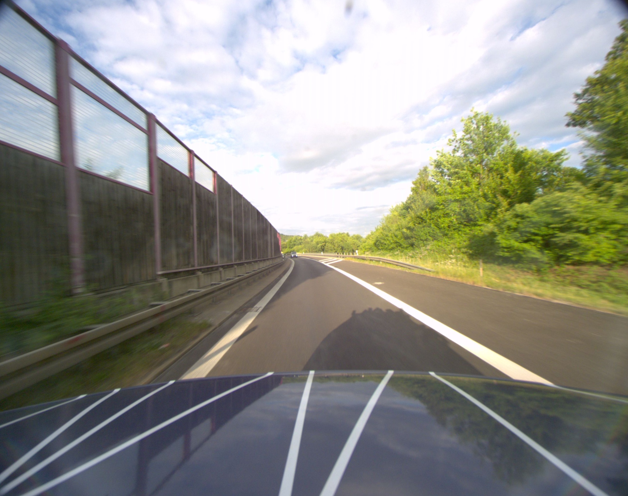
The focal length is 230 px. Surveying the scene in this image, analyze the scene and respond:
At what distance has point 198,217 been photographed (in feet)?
26.9

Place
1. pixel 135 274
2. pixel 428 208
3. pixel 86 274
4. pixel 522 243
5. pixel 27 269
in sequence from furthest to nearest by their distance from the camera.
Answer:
pixel 428 208 → pixel 522 243 → pixel 135 274 → pixel 86 274 → pixel 27 269

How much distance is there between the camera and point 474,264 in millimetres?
13345

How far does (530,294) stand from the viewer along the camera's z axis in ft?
23.5

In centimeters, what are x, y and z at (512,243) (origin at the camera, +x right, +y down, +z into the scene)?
(877, -19, 1038)

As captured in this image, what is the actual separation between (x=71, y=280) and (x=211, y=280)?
4945 mm

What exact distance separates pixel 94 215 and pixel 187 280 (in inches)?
138

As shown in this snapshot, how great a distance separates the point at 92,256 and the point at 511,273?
14755mm

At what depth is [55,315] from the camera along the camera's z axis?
3379 millimetres

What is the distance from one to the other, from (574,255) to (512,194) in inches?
279

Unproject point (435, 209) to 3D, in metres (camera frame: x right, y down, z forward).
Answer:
(10.56, -3.37, 20.57)

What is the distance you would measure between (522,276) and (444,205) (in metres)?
11.4

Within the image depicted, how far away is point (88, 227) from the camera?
4.09m

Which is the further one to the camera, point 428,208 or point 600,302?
point 428,208

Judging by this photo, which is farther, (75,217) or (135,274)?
(135,274)

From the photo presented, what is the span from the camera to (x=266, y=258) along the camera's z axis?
72.3 feet

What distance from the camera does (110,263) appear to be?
4.52 m

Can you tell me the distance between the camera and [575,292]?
7686mm

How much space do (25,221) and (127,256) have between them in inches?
70.7

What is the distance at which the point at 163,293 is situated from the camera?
19.1 ft

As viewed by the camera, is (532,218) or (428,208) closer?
(532,218)

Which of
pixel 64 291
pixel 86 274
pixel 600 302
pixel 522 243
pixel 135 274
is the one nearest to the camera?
pixel 64 291

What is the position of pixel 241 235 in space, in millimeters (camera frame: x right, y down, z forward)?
(-4176, -721, 13295)
